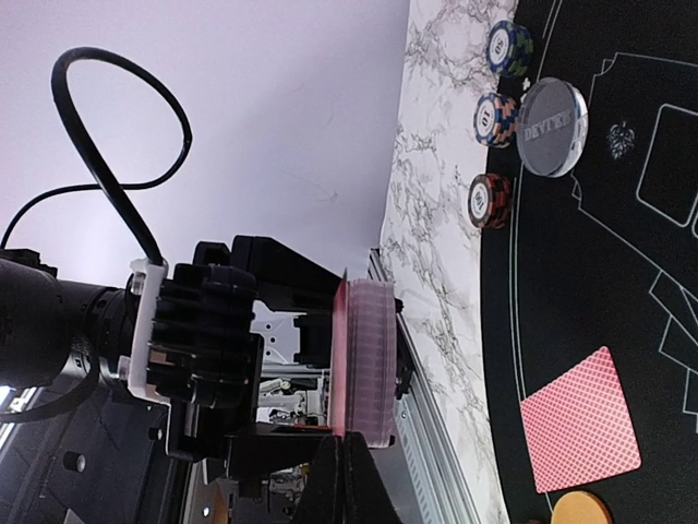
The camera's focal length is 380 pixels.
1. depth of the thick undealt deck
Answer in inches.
5.1 inches
